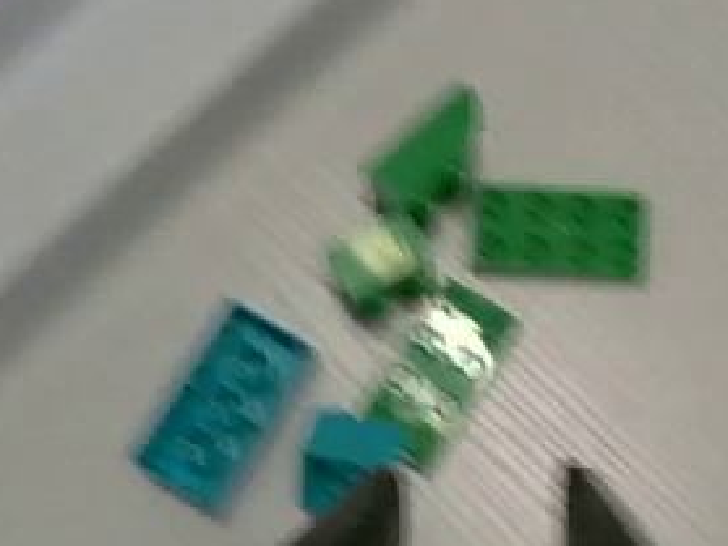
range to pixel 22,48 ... 407 mm
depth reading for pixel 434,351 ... 367 mm
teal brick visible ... Yep
